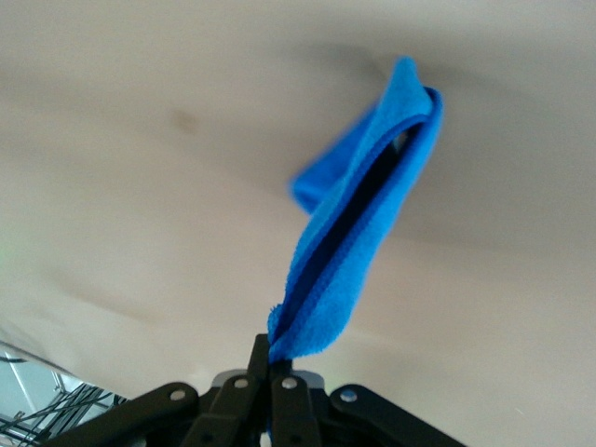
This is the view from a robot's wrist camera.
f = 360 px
### Say whether the surface at (167, 396) is located less than 1.8 inches from the camera that shot this. Answer yes or no.
no

### I'm wondering how far the surface at (306, 360) is from the surface at (433, 338). (Unit: inches)
about 7.1 inches

### So how far away from us is the surface at (433, 338) in this picture? (Unit: inches)
about 17.1 inches

### I'm trying to tell which is farther from the camera, the surface at (461, 333) or the surface at (307, 395).
the surface at (461, 333)

